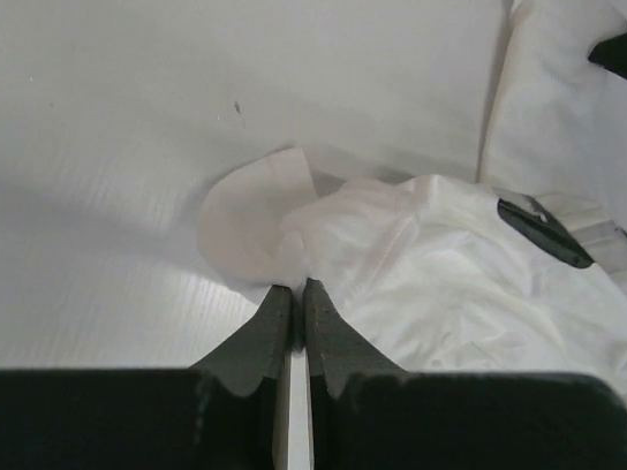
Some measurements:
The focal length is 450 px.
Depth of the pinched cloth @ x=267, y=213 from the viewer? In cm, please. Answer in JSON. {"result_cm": 25.8}
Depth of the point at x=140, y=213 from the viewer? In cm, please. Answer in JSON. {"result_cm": 23.5}
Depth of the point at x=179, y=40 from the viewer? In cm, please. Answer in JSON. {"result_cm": 24.2}
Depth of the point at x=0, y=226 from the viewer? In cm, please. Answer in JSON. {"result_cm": 20.8}
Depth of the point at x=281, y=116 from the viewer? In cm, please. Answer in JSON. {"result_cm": 26.9}
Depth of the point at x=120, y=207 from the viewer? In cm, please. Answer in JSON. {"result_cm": 23.1}
